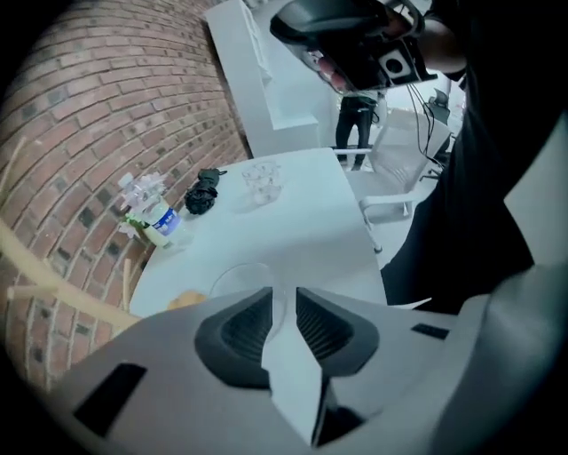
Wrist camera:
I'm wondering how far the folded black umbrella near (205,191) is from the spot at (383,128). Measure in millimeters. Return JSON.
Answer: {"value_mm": 1112}
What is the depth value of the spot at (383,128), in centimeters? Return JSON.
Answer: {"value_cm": 65.5}
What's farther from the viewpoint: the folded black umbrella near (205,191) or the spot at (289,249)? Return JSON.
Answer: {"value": "folded black umbrella near (205,191)"}
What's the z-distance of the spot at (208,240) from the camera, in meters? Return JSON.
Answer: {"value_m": 0.316}
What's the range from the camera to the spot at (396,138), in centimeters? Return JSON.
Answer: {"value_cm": 59.3}
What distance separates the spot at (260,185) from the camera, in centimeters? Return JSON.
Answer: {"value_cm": 31.2}
